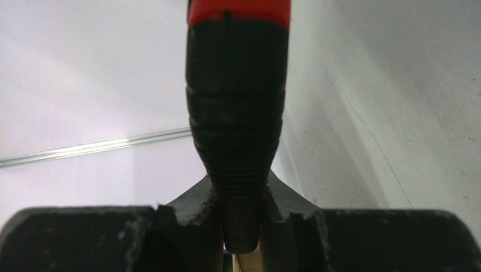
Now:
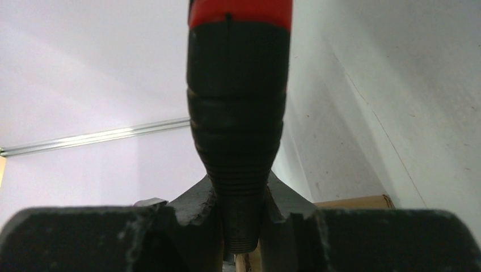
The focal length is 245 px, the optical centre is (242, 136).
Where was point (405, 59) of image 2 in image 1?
[402, 86]
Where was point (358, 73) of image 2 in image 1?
[355, 95]
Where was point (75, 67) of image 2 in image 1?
[72, 78]
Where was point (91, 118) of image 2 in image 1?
[86, 129]
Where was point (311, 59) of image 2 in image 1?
[308, 77]
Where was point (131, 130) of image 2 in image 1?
[128, 140]
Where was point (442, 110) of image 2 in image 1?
[438, 137]
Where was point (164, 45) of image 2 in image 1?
[162, 57]
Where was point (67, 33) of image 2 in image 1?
[65, 45]
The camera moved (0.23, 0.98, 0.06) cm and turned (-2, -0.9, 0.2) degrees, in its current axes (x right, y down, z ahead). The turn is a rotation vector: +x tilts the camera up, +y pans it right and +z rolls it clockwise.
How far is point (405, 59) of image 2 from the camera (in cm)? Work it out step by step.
Same point in image 1: (402, 86)
Lens distortion: small
Without the rotation = (402, 86) rotated by (2, 0.9, -0.2) degrees = (409, 76)
Disparity in y = 76 - 59 = 17 px
Pixels from centre = 76 - 136 = -60 px
Depth = (focal length * move down - pixels from centre * move ahead) / disparity = (245 * 0.98 - (-60) * 0.06) / 17 = (240.1 - (-3.6)) / 17 = 243.7 / 17 = 14.3 cm
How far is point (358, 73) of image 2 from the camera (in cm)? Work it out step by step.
Same point in image 1: (355, 95)
Lens distortion: small
Without the rotation = (355, 95) rotated by (2, 0.9, -0.2) degrees = (360, 85)
Disparity in y = 85 - 73 = 12 px
Pixels from centre = 85 - 136 = -51 px
Depth = (focal length * move down - pixels from centre * move ahead) / disparity = (245 * 0.98 - (-51) * 0.06) / 12 = (240.1 - (-3.06)) / 12 = 243.16 / 12 = 20.3 cm
